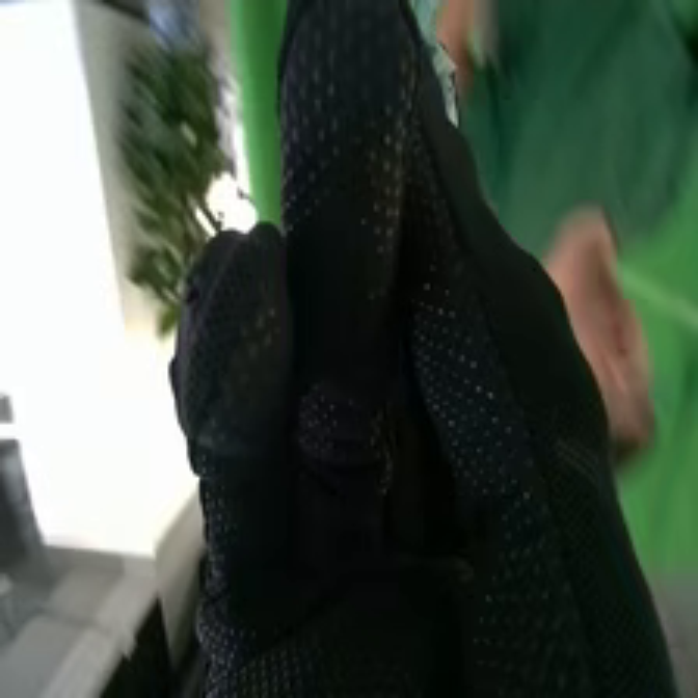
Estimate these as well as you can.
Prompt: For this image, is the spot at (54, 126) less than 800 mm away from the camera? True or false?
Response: False

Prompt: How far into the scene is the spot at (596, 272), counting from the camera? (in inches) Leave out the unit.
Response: 27.3

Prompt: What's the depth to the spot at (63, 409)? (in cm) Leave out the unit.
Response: 222.4

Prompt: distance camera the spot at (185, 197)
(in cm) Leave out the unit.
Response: 241.5

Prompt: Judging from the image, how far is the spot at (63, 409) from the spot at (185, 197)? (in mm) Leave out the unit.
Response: 1076

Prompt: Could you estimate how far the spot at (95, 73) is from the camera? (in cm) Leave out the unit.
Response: 203.4

